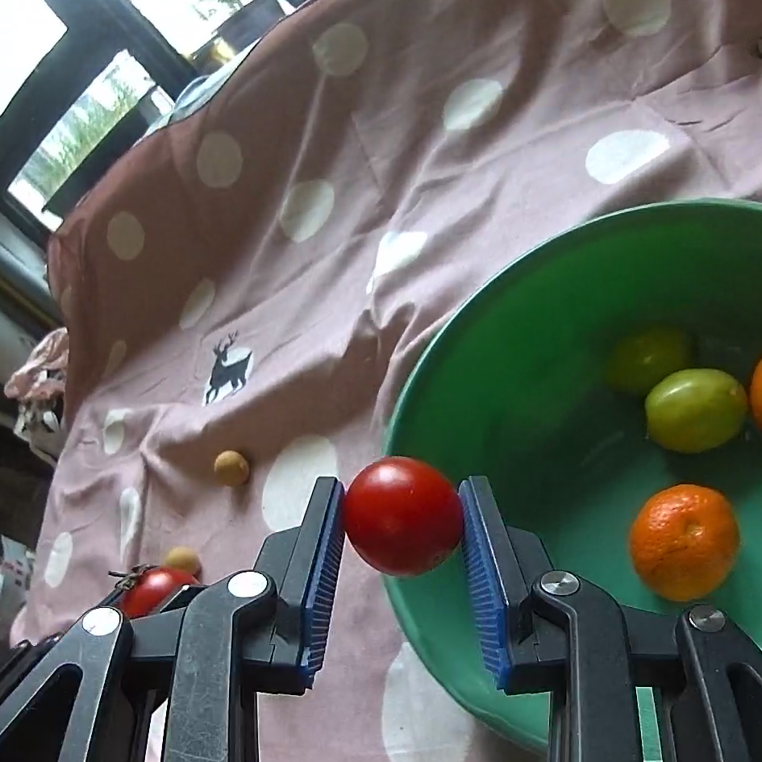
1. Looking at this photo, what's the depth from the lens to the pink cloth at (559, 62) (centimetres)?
~38.9cm
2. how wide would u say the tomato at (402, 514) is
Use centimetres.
~2.8cm
